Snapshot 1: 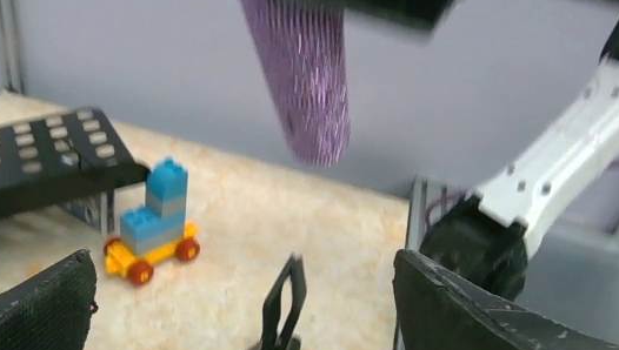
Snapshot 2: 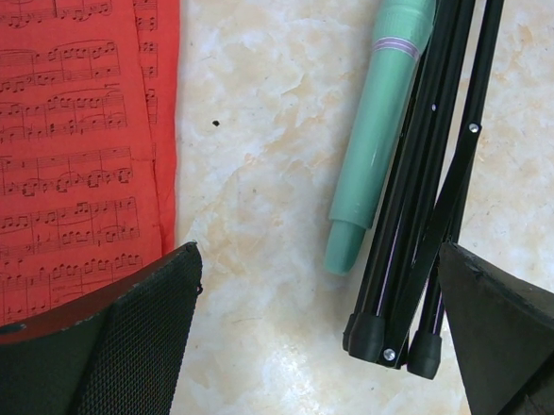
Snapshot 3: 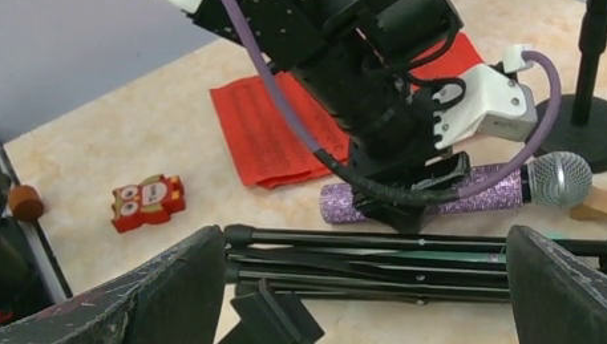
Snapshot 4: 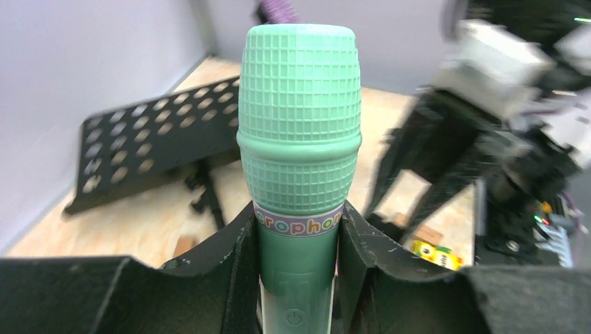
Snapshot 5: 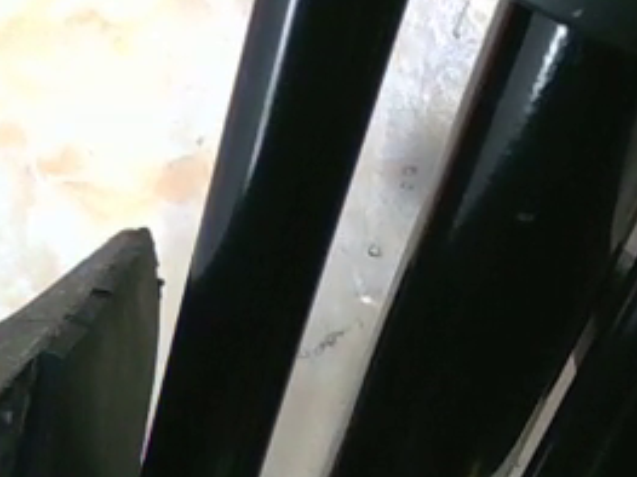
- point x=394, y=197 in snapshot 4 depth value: 529 millimeters
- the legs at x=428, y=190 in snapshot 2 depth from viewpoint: 242 millimeters
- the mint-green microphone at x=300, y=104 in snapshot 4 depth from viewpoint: 88 millimeters
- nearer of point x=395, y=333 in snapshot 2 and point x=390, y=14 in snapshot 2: Point x=395, y=333 in snapshot 2
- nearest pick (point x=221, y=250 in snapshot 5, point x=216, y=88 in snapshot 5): Point x=221, y=250 in snapshot 5
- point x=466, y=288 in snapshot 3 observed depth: 408 millimeters
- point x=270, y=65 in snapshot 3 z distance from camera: 379 millimeters
